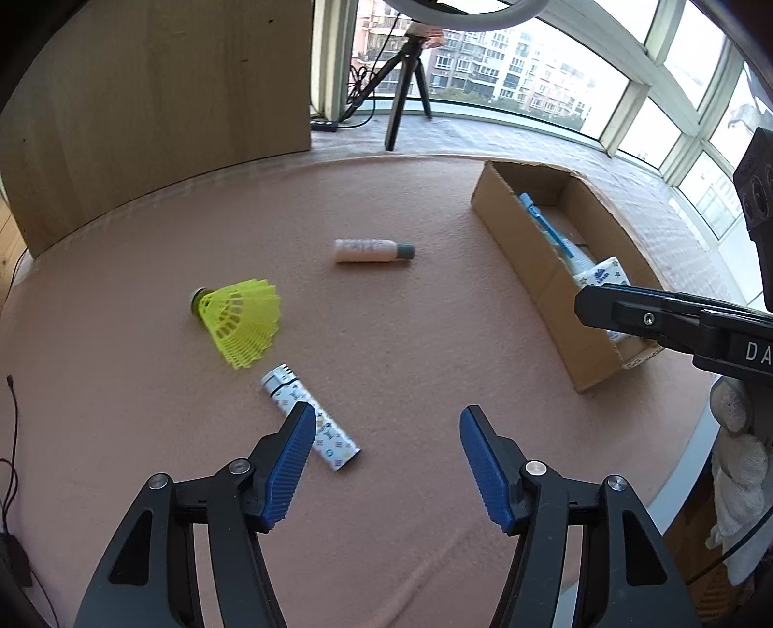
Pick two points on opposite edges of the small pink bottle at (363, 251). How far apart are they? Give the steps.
Actual span ~ 7.2 cm
Edge pixels: (334, 251), (415, 251)
Span in the image = 415 - 334 = 81 px
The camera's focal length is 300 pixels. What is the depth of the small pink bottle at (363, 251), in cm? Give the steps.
Depth = focal length * actual span / span in the image = 300 * 7.2 / 81 = 26.7 cm
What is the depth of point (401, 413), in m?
0.20
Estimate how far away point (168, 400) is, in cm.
17.9
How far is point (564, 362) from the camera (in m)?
0.24
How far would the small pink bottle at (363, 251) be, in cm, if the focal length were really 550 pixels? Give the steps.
Depth = focal length * actual span / span in the image = 550 * 7.2 / 81 = 48.9 cm
